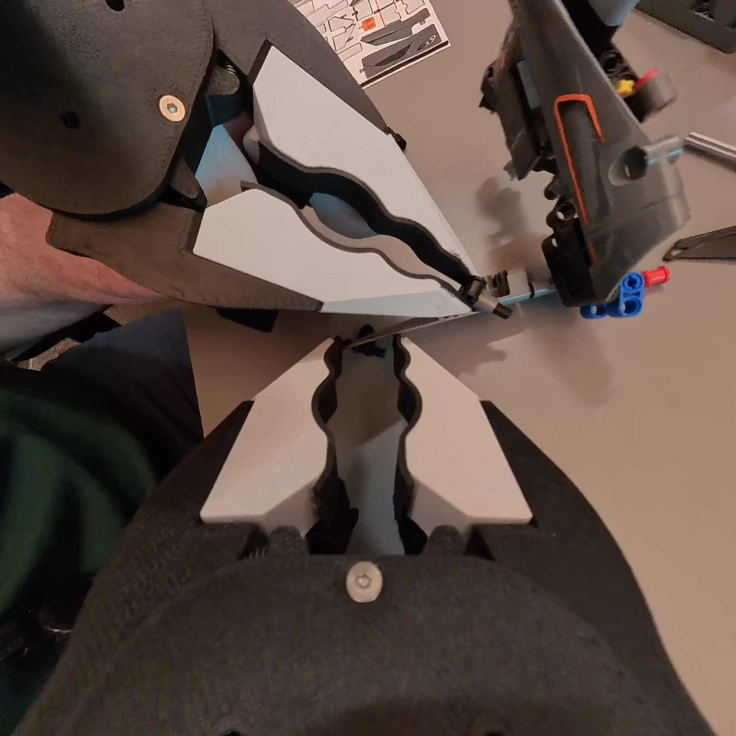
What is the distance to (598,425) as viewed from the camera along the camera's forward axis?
0.13 meters

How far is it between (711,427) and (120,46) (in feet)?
0.72

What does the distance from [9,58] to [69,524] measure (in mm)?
180

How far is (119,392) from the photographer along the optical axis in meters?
0.27

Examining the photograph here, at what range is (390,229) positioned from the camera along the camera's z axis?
0.377 feet

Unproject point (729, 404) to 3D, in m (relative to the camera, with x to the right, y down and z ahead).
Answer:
(0.136, 0.014, 0.116)

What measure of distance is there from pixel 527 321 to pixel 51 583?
0.807ft

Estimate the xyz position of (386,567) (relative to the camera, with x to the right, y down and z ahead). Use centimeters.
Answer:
(0.3, 3.3, 5.1)

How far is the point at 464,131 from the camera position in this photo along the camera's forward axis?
19.0 cm

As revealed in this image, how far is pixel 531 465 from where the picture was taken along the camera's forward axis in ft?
0.24

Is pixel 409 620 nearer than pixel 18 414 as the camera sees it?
Yes

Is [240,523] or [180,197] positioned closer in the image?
[240,523]

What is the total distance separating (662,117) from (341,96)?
6.78 inches

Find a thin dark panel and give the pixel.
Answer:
(402,328)

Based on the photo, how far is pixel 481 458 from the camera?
0.08m

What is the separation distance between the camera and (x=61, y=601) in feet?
0.44

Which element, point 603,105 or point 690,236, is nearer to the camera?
point 603,105

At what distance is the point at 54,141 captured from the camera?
0.07 meters
